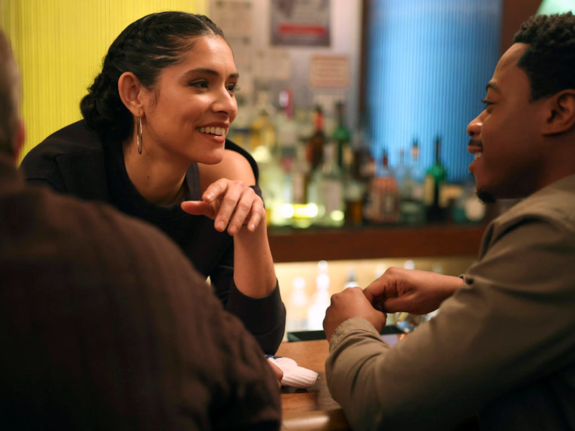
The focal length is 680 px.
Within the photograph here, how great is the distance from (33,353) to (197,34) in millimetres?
1120

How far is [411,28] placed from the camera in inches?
116

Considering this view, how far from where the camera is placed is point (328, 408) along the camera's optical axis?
103cm

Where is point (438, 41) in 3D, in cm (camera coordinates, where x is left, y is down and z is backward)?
(-66, -76, -298)

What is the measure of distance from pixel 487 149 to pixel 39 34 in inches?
72.5

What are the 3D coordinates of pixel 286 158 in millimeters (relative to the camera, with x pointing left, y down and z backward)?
(4, -222, -2674)

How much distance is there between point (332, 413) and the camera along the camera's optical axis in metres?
0.94

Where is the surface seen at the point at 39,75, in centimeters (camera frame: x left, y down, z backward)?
(87, -49, -238)

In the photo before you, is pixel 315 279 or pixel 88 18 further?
pixel 315 279

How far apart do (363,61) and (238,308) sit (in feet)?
6.08

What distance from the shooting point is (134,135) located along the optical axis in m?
1.62

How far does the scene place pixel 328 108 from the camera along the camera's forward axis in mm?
2859

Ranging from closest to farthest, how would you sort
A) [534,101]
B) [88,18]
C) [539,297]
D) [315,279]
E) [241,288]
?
[539,297] → [534,101] → [241,288] → [88,18] → [315,279]

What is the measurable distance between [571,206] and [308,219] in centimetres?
181

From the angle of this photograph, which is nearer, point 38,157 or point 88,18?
point 38,157

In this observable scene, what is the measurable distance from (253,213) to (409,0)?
1925 millimetres

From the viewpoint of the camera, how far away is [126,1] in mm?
2424

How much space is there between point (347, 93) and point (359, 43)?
218 mm

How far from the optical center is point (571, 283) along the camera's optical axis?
79 cm

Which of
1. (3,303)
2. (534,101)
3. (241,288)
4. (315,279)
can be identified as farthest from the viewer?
(315,279)

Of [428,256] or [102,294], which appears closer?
[102,294]

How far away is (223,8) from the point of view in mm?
2604

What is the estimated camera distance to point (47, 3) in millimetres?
2359
